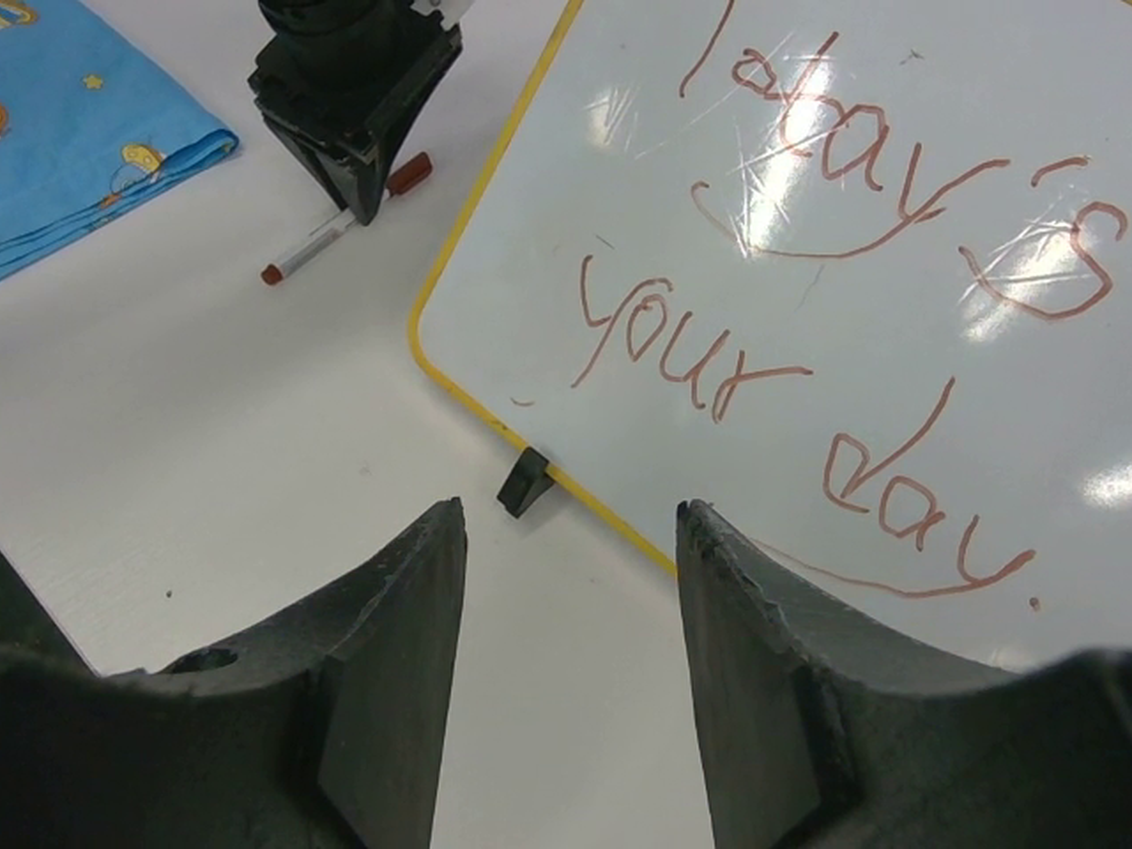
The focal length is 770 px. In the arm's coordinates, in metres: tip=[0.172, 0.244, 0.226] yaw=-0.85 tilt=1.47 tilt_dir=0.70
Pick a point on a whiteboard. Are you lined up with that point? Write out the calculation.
Whiteboard: pixel (881, 283)
Where the gripper would land if lowered straight down: (497, 740)
Offset right in the image: about 0.131 m
Offset up in the image: about 0.142 m
Image right, in the arm's axes = (cos(yaw), sin(yaw)) = (cos(-0.85), sin(-0.85)) = (0.660, -0.751)
Image up, in the arm's axes = (-sin(yaw), cos(yaw)) = (0.751, 0.660)
Move = offset right * image right + offset up * image up = 0.131 * (0.660, -0.751) + 0.142 * (0.751, 0.660) = (0.193, -0.005) m
Goal = tip + move = (0.172, 0.244) + (0.193, -0.005) = (0.365, 0.239) m
Distance to move = sqrt(0.193^2 + (-0.005)^2) = 0.193 m
Lined up (within 0.02 m)? 0.193 >= 0.02, so no
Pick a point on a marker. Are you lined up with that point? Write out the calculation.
Marker: pixel (308, 252)
Where the gripper would land if lowered straight down: (497, 740)
Offset right in the image: about -0.128 m
Offset up in the image: about 0.267 m
Image right, in the arm's axes = (cos(yaw), sin(yaw)) = (cos(-0.85), sin(-0.85)) = (0.660, -0.751)
Image up, in the arm's axes = (-sin(yaw), cos(yaw)) = (0.751, 0.660)
Move = offset right * image right + offset up * image up = -0.128 * (0.660, -0.751) + 0.267 * (0.751, 0.660) = (0.116, 0.272) m
Goal = tip + move = (0.172, 0.244) + (0.116, 0.272) = (0.288, 0.516) m
Distance to move = sqrt(0.116^2 + 0.272^2) = 0.296 m
Lined up (within 0.02 m)? 0.296 >= 0.02, so no
